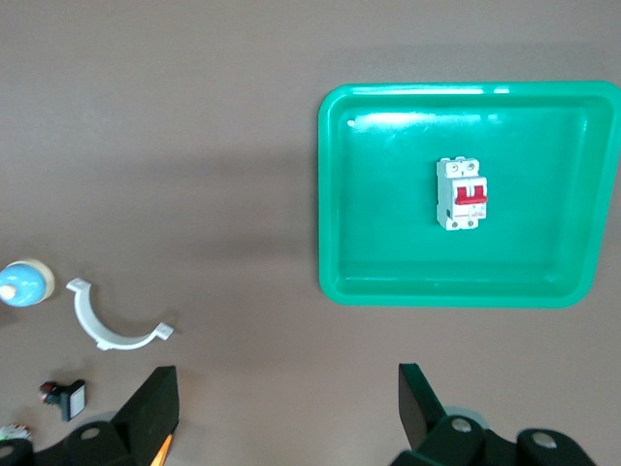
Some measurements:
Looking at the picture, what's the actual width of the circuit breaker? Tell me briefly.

About 55 millimetres, judging by the image.

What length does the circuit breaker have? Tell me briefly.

79 millimetres or so.

